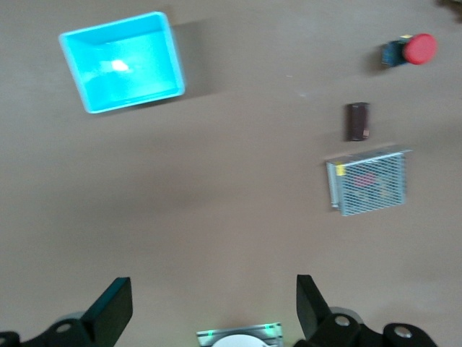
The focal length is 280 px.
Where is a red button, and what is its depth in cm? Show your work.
Location: (419, 50)
Edge pixels: (410, 40), (431, 58)
Apparent span = sqrt((431 - 410)^2 + (58 - 40)^2) = 28 px
True span ≈ 3.9 cm
Distance from the camera = focal length * true span / apparent span = 280 * 3.9 / 28 = 39.0 cm
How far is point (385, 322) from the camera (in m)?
0.630
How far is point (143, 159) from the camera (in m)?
0.502
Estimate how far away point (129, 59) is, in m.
0.446
